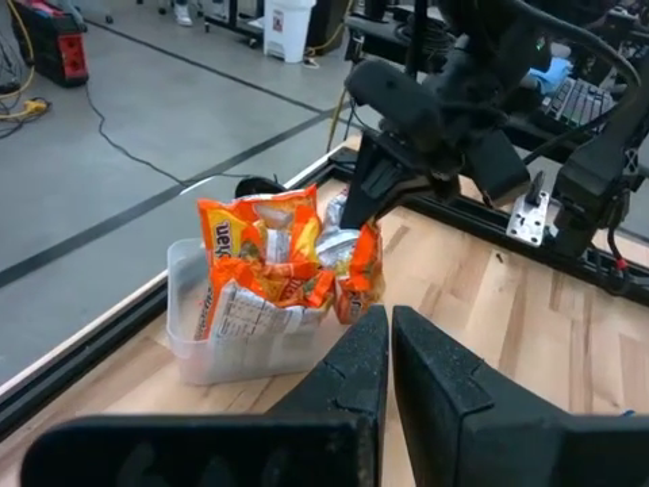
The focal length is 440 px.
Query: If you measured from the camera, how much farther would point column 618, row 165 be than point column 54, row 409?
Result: Approximately 0.15 m
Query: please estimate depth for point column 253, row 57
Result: Approximately 3.87 m
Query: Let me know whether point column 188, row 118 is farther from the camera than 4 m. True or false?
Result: False
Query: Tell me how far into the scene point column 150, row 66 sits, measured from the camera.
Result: Approximately 3.30 m
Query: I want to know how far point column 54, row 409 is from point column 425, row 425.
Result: Approximately 0.36 m
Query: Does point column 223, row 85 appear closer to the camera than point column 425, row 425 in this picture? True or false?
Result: False
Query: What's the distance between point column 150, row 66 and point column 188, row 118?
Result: Approximately 0.89 m
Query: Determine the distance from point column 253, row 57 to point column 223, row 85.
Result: Approximately 0.78 m
